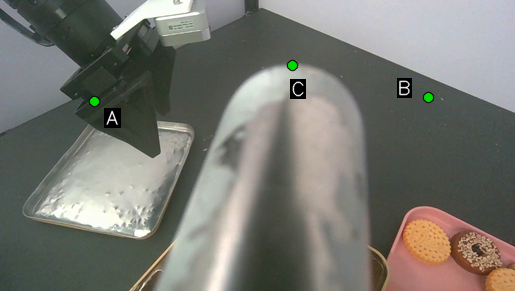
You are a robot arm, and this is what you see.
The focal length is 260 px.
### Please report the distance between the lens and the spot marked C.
about 0.531m

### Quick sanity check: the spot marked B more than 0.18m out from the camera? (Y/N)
Y

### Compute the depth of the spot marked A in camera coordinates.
about 0.208m

